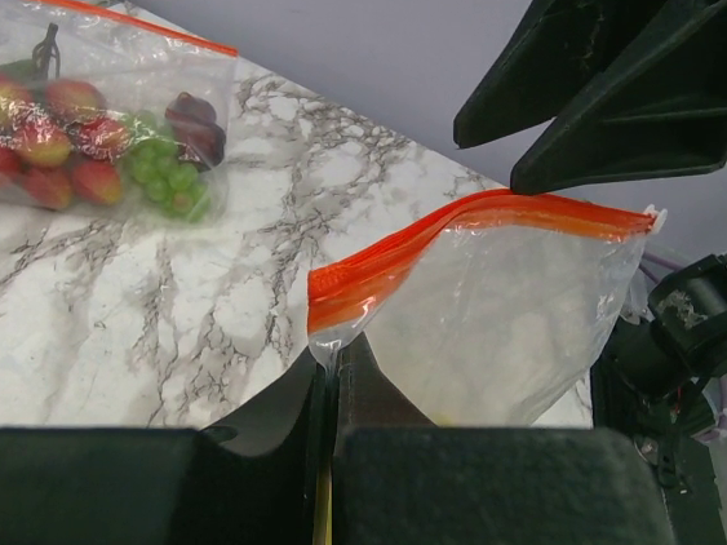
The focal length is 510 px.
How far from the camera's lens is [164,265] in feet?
1.387

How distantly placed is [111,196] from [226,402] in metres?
0.201

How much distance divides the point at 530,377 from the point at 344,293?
142 mm

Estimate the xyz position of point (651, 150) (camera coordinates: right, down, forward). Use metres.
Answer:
(0.110, -0.046, 0.192)

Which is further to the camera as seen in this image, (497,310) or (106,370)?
(106,370)

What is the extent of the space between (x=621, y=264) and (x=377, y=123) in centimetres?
52.5

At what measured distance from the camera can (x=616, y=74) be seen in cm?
16.7

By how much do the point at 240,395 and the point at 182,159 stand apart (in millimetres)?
205

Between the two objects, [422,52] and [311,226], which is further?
[422,52]

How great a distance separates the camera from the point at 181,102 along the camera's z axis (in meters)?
0.481

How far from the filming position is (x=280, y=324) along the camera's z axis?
0.424 m

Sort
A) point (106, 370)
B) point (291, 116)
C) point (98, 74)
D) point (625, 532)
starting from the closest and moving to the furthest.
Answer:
point (625, 532) → point (106, 370) → point (98, 74) → point (291, 116)

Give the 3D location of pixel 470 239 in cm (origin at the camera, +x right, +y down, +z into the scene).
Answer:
(3.7, -1.1, 17.6)

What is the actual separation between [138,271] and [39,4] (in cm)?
29.9

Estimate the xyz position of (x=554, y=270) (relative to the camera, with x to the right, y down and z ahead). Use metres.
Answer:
(0.080, -0.001, 0.211)

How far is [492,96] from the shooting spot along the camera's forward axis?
0.689 feet

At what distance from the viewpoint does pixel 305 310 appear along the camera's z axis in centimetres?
44.6

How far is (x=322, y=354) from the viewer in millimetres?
117

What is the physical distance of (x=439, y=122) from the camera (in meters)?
0.710

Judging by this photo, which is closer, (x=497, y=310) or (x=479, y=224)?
(x=479, y=224)

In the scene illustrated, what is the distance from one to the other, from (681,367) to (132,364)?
1.551 ft

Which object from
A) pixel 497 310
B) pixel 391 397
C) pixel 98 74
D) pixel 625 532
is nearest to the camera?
pixel 625 532

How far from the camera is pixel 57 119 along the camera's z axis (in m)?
0.391
